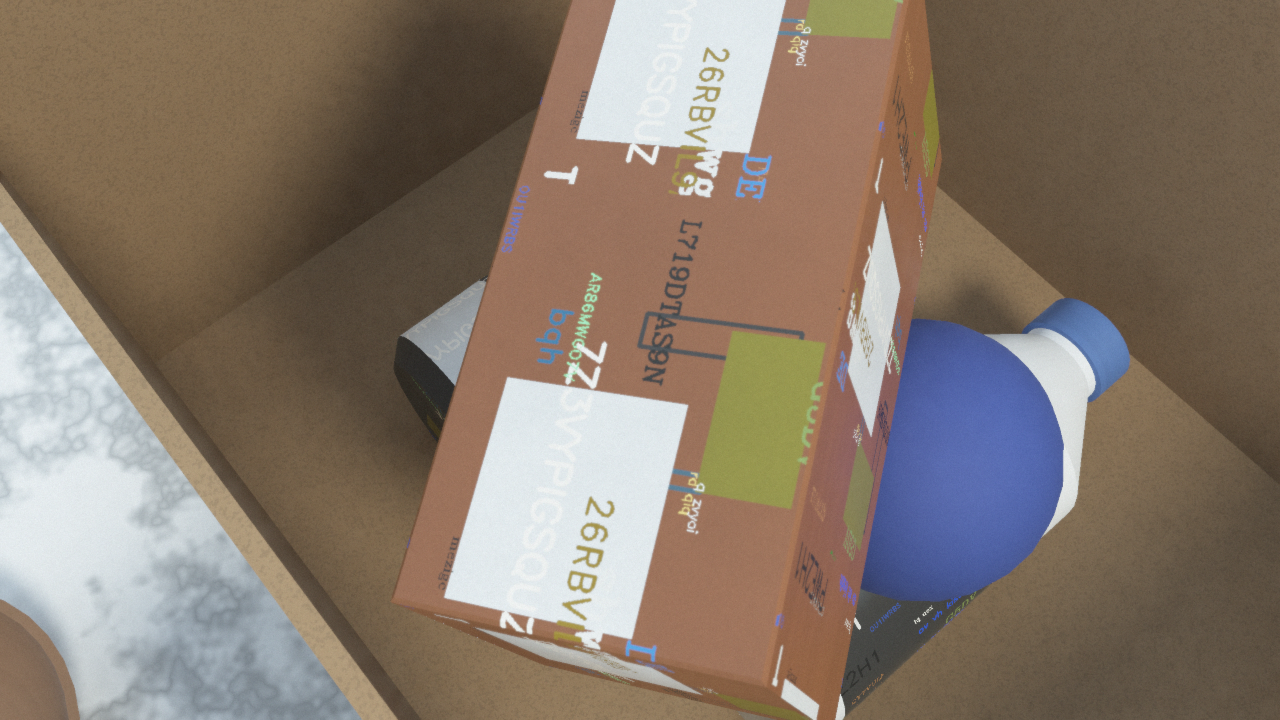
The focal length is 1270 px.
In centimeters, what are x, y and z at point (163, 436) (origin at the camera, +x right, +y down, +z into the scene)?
(-8.8, 1.4, 23.4)

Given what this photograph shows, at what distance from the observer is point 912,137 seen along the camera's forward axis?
0.245 metres

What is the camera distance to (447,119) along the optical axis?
44.2cm

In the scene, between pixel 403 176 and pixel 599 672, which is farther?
pixel 403 176

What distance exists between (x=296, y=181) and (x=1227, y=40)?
0.275 metres

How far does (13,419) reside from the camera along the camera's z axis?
0.423m

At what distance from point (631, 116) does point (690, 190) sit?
0.020 metres

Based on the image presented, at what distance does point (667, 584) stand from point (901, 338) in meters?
0.098

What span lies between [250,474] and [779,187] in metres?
0.256

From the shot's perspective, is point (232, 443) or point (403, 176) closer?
point (232, 443)

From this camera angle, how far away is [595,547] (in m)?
0.199

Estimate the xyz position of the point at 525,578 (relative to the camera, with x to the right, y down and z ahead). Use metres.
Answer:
(-0.018, 0.034, 0.200)

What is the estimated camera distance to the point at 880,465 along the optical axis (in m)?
0.264

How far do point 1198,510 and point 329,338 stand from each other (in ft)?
0.945

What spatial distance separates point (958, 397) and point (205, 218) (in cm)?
24.3

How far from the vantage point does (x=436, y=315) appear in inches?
14.48

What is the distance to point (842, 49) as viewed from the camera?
219mm

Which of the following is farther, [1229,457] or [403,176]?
[403,176]

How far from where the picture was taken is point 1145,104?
34.9 centimetres

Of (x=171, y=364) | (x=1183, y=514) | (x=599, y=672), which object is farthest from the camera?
(x=171, y=364)

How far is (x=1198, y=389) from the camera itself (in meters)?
0.407

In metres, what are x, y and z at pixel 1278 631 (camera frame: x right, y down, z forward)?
(0.192, 0.082, 0.382)

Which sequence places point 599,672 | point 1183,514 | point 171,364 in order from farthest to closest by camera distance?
point 171,364 → point 1183,514 → point 599,672
